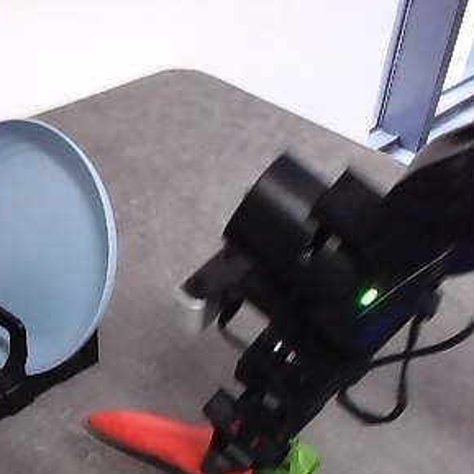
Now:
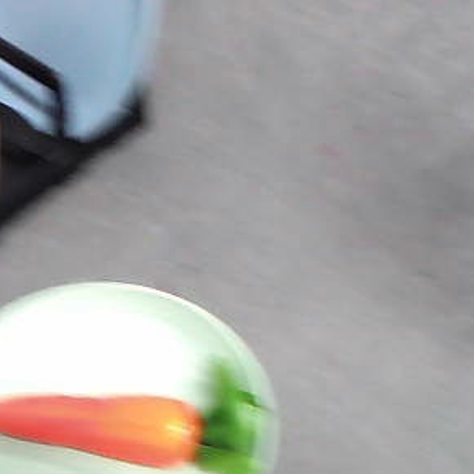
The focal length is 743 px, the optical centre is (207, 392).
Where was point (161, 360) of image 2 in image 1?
out of view
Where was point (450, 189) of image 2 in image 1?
[369, 433]
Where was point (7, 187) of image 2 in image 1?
out of view
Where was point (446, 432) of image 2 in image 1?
out of view
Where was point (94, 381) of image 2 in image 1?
out of view
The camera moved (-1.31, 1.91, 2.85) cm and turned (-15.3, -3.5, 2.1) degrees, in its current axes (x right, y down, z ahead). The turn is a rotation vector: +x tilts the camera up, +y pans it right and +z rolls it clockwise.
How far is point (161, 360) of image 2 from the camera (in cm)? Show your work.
Same point in image 1: out of view, so can't triangulate
Depth ~ 47.3 cm
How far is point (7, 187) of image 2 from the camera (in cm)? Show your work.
Same point in image 1: out of view, so can't triangulate
Depth ~ 53.5 cm
